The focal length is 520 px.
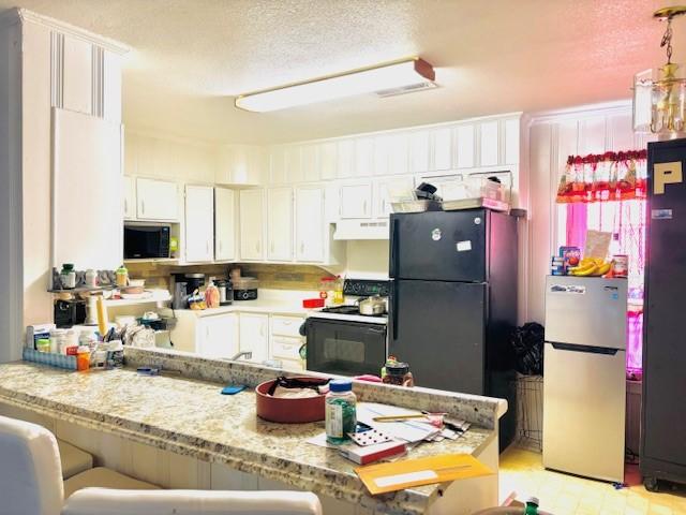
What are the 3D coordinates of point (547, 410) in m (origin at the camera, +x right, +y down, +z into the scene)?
(1.35, 1.01, 3.46)

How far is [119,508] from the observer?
98 cm

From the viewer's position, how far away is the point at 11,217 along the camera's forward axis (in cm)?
233

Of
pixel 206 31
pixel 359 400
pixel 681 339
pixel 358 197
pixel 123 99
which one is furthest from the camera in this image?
pixel 358 197

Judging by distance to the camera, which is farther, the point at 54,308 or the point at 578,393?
the point at 578,393

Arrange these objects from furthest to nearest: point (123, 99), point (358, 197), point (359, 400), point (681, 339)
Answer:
point (358, 197)
point (123, 99)
point (681, 339)
point (359, 400)

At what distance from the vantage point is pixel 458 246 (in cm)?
351

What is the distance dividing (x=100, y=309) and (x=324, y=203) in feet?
8.25

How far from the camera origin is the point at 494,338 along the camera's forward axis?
353 cm

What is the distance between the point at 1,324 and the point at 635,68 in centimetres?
344

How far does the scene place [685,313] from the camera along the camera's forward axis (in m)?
2.94

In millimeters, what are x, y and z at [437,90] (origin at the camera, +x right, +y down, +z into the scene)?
(585, -1029, 3230)

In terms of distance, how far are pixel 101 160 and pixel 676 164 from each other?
10.3 ft

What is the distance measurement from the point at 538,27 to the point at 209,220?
3554 millimetres

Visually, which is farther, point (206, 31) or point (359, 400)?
point (206, 31)

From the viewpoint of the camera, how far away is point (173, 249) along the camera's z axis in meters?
4.76

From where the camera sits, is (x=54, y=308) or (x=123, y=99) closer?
(x=54, y=308)

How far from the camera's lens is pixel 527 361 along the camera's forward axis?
3.73 meters

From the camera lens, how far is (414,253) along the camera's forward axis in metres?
3.69

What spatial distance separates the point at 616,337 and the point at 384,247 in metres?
2.12

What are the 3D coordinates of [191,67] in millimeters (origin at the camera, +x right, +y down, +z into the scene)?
(-821, -1029, 2832)

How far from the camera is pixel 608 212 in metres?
3.73

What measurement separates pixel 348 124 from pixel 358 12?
1.99m
